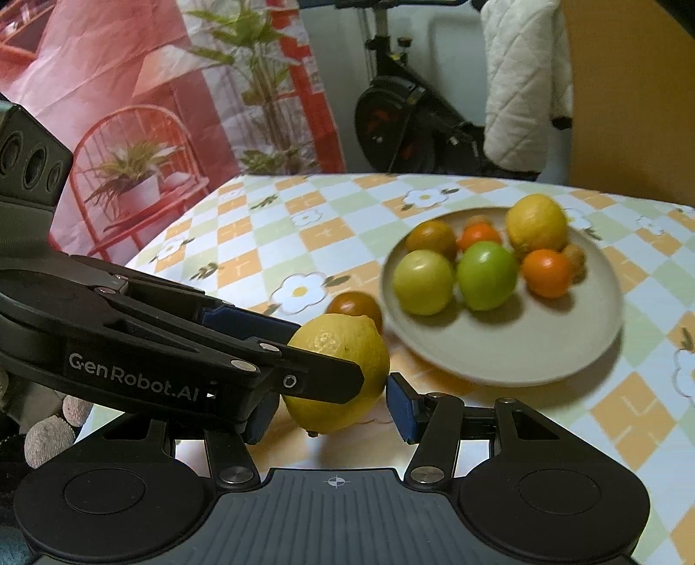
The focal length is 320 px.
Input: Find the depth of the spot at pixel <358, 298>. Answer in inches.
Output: 8.6 in
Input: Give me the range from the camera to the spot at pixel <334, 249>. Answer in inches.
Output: 13.5 in
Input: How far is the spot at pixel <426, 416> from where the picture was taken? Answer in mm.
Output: 97 mm
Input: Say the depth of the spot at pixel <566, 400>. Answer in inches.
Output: 6.2 in
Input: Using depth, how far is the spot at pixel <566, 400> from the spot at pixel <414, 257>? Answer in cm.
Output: 14.5 cm
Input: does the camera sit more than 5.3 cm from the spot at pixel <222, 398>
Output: yes
